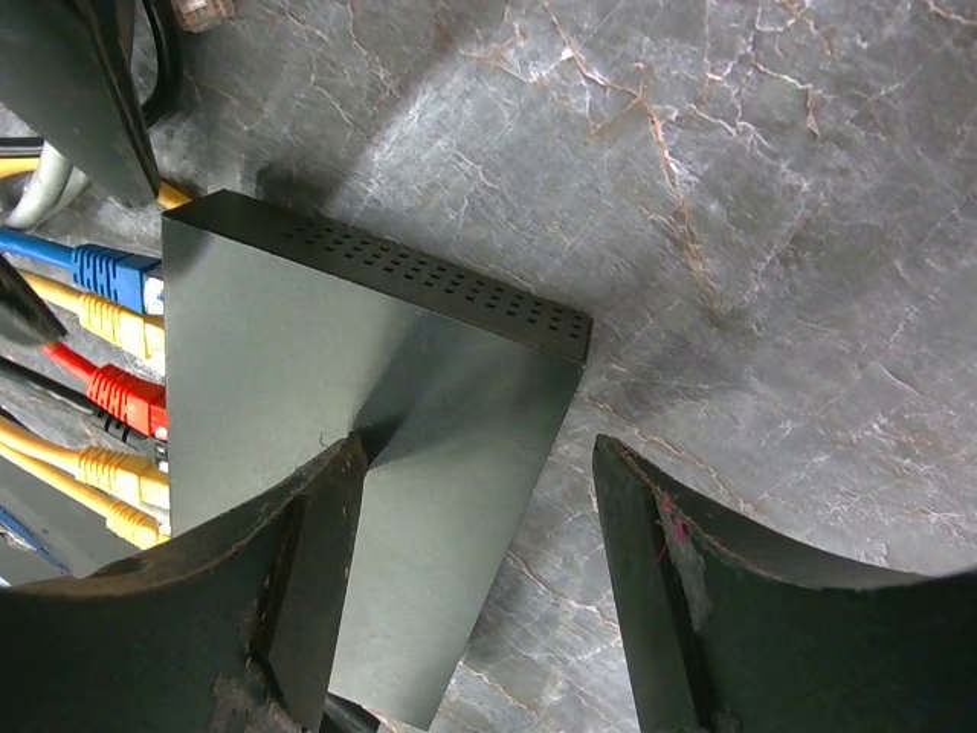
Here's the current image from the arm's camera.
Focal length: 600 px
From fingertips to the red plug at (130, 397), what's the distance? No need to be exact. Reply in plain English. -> From the end effector fingertips to the red plug at (130, 397) it is 4 inches.
